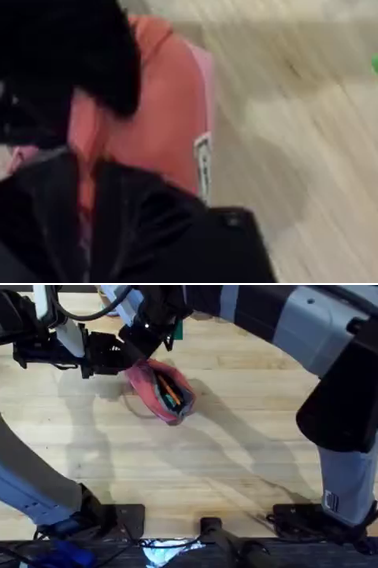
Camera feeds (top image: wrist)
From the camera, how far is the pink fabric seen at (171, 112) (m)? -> 0.24
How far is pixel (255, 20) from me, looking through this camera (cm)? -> 30
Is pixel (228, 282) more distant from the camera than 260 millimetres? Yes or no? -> No.
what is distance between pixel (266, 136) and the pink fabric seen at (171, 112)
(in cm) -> 8
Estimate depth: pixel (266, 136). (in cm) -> 31
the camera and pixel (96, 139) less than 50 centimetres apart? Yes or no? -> Yes.
